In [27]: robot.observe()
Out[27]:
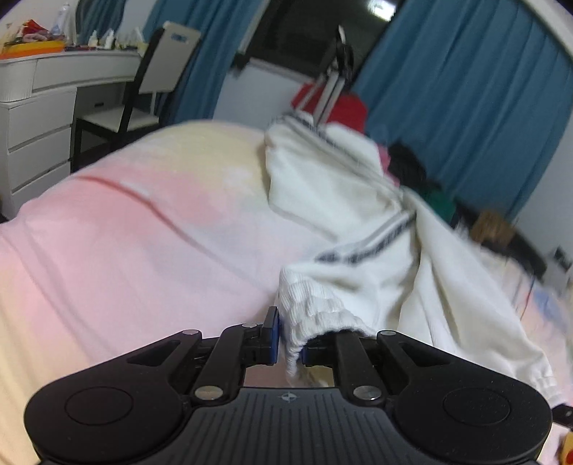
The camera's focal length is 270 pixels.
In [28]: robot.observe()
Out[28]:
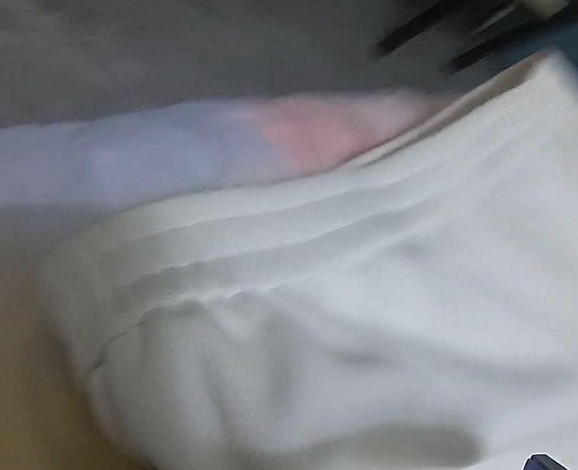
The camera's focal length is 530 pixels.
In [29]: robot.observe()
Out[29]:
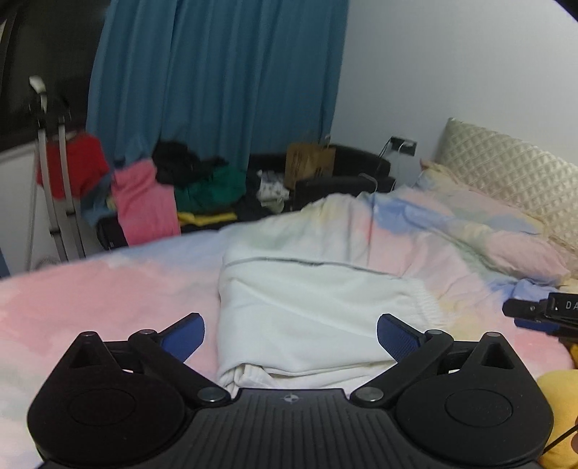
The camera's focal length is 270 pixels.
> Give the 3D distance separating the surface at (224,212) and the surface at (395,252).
around 0.73m
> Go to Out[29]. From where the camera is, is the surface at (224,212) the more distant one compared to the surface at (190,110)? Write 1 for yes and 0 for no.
0
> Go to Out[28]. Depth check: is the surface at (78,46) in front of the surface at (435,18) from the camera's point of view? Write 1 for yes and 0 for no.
1
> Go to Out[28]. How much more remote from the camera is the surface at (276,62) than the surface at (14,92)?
around 0.36m
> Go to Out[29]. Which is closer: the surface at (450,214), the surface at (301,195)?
the surface at (450,214)
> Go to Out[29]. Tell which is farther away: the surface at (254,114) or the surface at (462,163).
the surface at (254,114)
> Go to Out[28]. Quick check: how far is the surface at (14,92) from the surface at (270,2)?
around 0.66m
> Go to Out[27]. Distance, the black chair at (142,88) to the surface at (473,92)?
around 1.96m
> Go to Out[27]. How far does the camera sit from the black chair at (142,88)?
around 1.00m
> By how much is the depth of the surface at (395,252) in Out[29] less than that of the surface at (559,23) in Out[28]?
0.62m
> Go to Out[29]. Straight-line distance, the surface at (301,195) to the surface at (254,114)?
around 0.75m
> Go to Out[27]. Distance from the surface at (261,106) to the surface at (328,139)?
around 1.45m
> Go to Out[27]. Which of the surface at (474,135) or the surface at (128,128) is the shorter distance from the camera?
the surface at (128,128)
